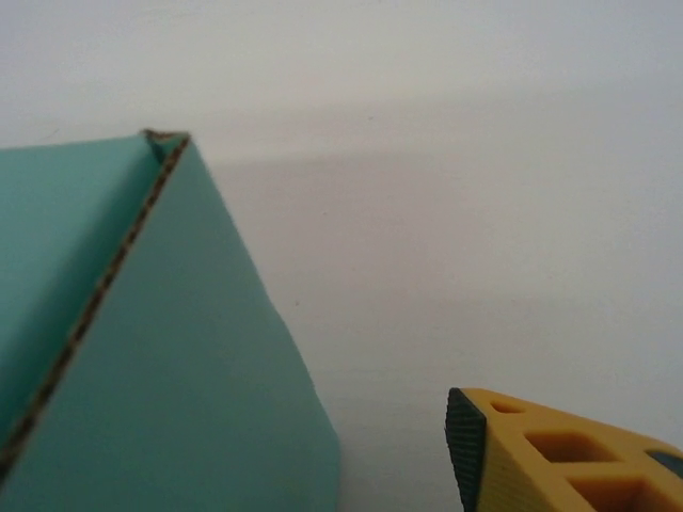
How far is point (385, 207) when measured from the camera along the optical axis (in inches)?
5.96

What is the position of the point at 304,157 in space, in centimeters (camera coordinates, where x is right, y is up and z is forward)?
(-1.6, 3.9, 16.6)

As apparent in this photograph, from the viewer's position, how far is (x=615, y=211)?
0.14 metres

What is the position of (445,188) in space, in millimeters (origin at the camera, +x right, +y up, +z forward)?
(37, 24, 152)

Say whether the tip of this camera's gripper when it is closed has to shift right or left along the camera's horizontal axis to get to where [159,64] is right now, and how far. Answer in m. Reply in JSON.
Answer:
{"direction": "left", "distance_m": 0.092}

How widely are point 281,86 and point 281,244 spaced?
8.2cm

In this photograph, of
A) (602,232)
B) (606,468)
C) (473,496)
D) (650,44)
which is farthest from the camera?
(650,44)

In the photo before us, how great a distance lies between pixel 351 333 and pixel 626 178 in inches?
4.40

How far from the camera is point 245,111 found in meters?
0.18

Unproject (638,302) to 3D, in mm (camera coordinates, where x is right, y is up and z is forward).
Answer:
(90, -14, 126)

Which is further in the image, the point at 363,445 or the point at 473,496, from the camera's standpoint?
the point at 363,445

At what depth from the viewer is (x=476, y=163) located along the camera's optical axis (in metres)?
0.16

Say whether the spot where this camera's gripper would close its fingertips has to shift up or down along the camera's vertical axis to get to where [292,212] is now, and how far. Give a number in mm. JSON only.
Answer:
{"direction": "up", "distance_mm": 51}

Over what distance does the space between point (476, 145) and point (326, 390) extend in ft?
0.35

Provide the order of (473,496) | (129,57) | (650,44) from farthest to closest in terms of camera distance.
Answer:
(129,57), (650,44), (473,496)

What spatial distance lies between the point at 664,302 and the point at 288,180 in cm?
13.1

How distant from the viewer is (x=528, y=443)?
0.229 feet

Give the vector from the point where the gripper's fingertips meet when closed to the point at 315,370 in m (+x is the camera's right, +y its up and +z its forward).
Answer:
(-0.010, 0.000, 0.033)

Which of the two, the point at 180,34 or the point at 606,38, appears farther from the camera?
the point at 180,34

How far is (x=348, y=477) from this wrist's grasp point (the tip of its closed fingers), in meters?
0.03

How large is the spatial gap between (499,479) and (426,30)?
19.1 centimetres

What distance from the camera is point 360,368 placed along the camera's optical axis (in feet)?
0.41

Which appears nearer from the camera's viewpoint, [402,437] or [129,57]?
[402,437]

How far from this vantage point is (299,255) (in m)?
0.15

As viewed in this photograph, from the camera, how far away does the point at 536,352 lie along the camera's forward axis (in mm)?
122

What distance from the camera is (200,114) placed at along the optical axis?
184 mm

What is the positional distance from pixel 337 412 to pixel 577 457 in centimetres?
6.6
